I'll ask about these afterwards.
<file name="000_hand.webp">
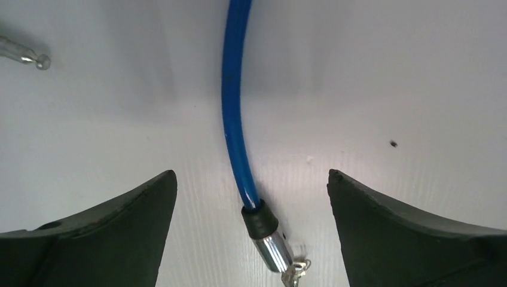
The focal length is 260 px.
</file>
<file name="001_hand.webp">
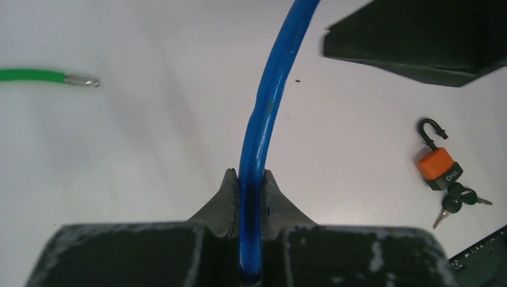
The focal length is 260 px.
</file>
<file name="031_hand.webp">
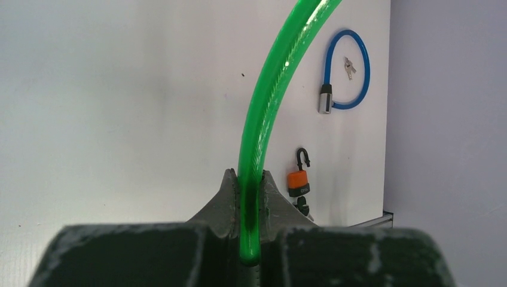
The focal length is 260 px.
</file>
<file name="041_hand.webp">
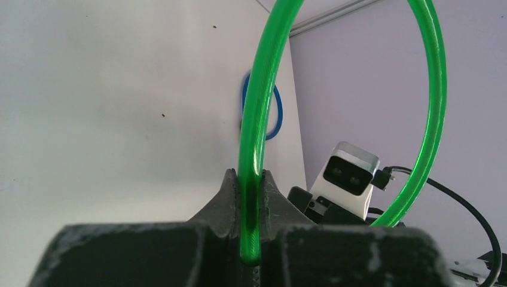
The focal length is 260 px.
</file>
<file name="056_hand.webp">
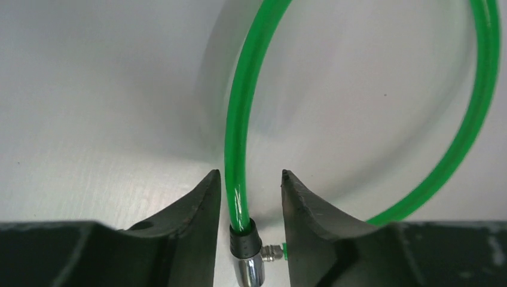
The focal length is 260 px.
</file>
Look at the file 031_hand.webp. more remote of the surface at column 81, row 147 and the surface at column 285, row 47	The surface at column 81, row 147
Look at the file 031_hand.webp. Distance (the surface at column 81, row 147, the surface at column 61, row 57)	93 mm
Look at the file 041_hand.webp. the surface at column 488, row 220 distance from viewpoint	623 mm
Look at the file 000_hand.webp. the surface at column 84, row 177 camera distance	186 mm
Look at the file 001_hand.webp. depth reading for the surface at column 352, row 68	344 mm
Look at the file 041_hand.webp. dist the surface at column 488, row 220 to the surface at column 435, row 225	109 mm
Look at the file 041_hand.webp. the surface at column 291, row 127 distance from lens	811 mm
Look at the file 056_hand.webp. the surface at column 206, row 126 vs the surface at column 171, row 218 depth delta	73 mm
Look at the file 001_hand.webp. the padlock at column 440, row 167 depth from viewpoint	330 mm
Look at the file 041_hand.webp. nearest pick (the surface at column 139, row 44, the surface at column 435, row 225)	The surface at column 139, row 44
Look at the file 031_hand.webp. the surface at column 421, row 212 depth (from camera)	726 mm
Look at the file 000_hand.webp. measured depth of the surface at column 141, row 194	102 mm
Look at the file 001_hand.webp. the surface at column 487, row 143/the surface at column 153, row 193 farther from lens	The surface at column 487, row 143
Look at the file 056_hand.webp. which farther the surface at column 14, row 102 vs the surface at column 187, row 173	The surface at column 187, row 173
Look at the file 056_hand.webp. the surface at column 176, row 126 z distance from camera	145 mm
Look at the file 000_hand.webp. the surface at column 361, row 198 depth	100 mm
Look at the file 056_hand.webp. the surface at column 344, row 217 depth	81 mm
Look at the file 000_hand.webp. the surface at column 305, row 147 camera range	184 mm
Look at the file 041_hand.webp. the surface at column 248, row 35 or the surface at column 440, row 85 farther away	The surface at column 248, row 35
